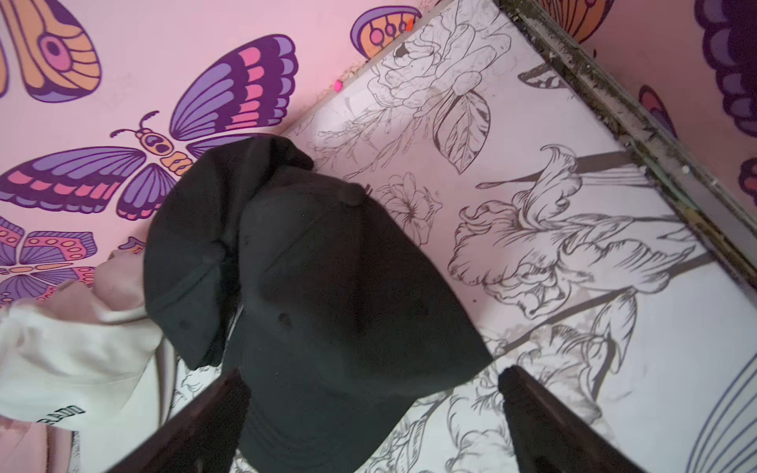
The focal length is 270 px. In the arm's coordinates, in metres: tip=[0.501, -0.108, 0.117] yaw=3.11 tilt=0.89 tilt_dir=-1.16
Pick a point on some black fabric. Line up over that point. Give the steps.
Black fabric: at (356, 336)
Going straight down, the gripper lands at: (408, 370)
Gap right in the picture ≈ -0.021 m
Gap up in the picture ≈ 0.014 m
Picture right, in the arm's axes = (cos(yaw), sin(yaw)) = (cos(3.11), sin(3.11)) = (-1.000, 0.032)
Picture up, in the arm's axes = (-sin(yaw), cos(yaw)) = (-0.032, -1.000)
Move = gap right · picture right + gap up · picture up = -0.021 · (-1.000, 0.032) + 0.014 · (-0.032, -1.000) = (0.021, -0.015) m
Target = tip + move = (0.501, -0.108) + (0.021, -0.015) = (0.522, -0.123) m
Distance to move = √(0.021² + (-0.015)²) = 0.026 m
Lined up to begin with (within 0.02 m)? 0.026 ≥ 0.02, so no
